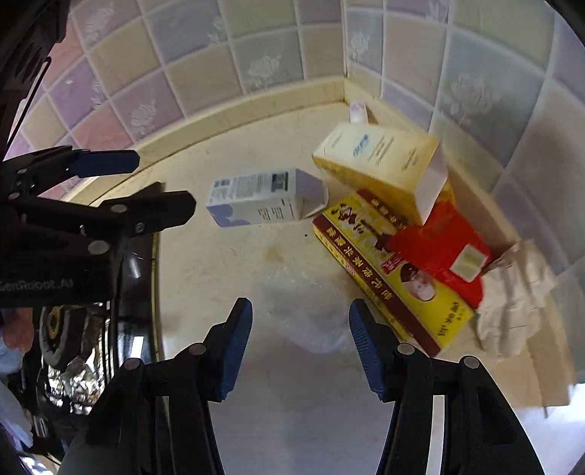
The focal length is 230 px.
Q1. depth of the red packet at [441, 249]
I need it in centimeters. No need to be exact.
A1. 16 centimetres

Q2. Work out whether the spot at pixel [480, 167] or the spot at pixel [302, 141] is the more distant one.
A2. The spot at pixel [302, 141]

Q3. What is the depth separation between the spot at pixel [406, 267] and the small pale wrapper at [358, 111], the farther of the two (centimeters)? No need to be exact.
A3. 12 centimetres

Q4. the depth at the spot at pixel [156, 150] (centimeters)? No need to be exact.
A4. 33 centimetres

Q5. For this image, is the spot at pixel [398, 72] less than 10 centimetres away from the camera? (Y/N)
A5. N

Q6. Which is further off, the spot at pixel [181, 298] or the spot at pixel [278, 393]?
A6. The spot at pixel [181, 298]

